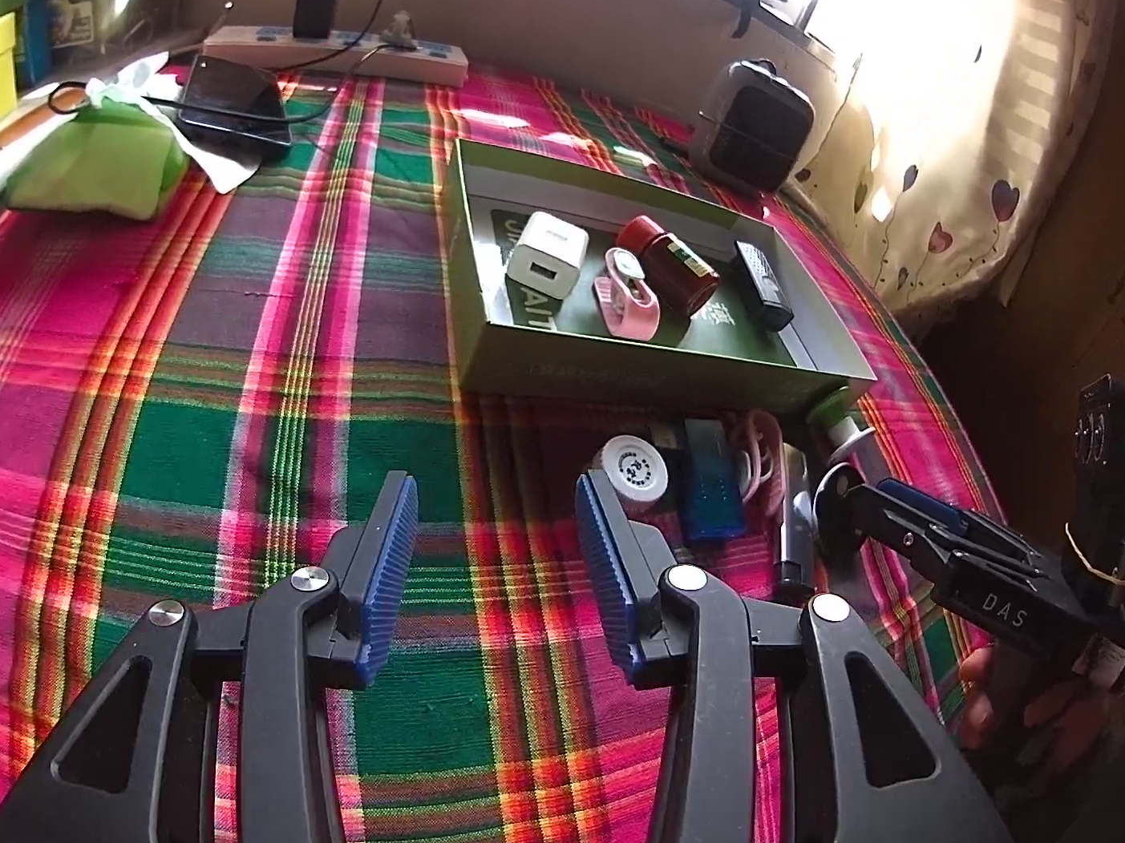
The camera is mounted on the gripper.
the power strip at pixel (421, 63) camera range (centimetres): 39.3
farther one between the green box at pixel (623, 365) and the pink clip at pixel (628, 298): pink clip
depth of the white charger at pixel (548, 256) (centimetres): 22.0
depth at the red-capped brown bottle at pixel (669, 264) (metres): 0.241
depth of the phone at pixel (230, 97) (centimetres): 25.8
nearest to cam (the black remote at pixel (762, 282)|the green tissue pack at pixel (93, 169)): green tissue pack
